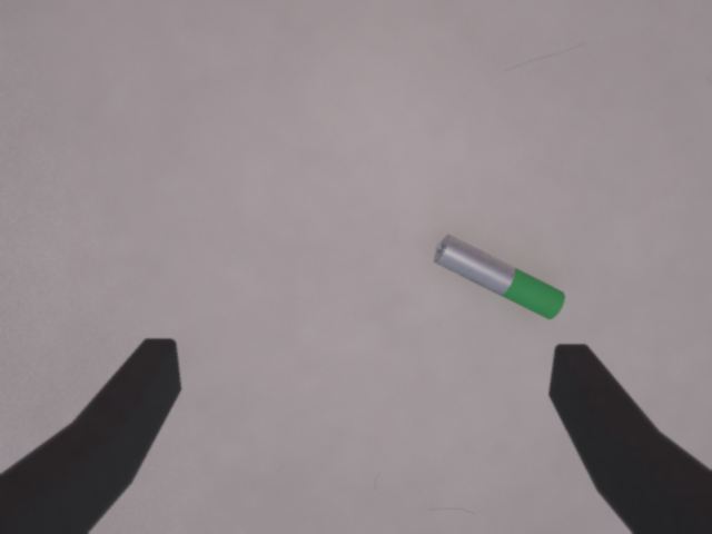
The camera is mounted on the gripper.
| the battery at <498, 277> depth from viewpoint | 19.7 cm |
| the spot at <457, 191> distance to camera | 20.2 cm |
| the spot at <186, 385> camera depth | 21.1 cm |
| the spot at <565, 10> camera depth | 19.2 cm |
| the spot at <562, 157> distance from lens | 20.1 cm |
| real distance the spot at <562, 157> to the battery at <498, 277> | 4.5 cm |
